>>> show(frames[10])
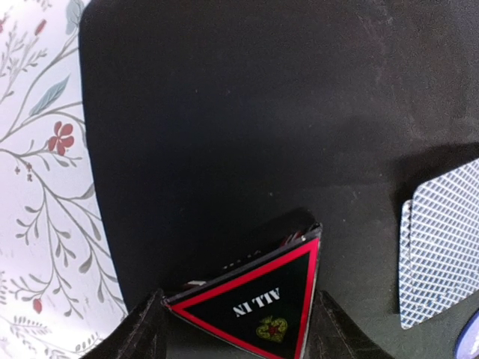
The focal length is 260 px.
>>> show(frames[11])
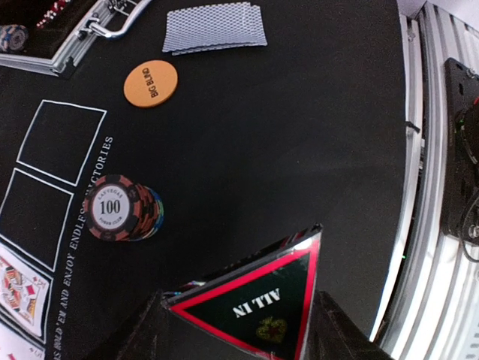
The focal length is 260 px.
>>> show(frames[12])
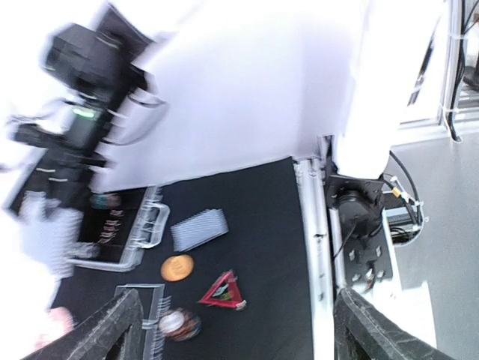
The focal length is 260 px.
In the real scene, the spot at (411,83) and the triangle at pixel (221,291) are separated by 36.0 cm, point to point.
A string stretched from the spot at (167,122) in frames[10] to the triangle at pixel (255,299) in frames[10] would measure 7.2 cm.
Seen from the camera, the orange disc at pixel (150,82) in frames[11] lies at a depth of 19.9 cm.
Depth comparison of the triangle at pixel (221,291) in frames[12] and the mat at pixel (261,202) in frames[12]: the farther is the mat.
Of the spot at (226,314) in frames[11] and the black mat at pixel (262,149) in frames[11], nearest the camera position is the spot at (226,314) in frames[11].
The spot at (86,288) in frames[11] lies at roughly 16.5 cm from the camera.
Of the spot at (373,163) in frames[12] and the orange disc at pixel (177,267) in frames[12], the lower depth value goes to the spot at (373,163) in frames[12].
